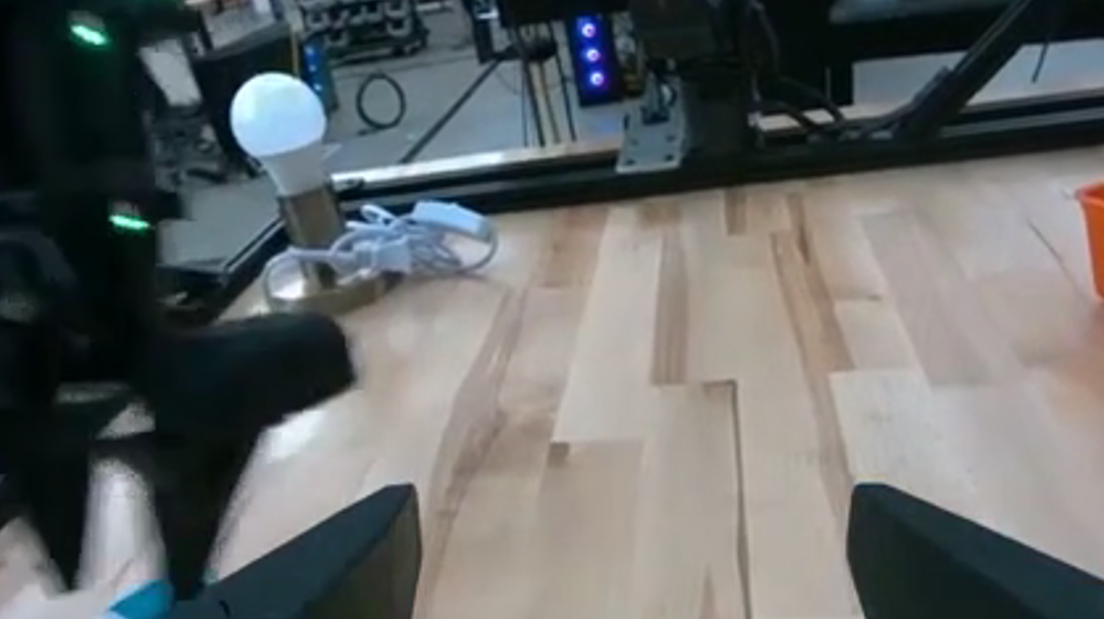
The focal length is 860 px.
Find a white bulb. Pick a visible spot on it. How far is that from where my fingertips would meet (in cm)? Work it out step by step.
Where the fingertips would meet: at (642, 514), depth ~ 11.0 cm
White bulb: at (277, 117), depth ~ 53.9 cm
Ahead = object depth - fingertip depth = 53.9 - 11.0 = 42.9 cm
Right of the fingertips ~ -19.1 cm
Down from the fingertips ~ -17.6 cm
Total distance = sqrt(ahead**2 + right**2 + down**2) = sqrt(42.9**2 + (-19.1)**2 + (-17.6)**2) = 50.1 cm
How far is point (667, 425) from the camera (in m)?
0.399
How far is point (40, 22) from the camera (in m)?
0.252
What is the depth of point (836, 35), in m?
0.872
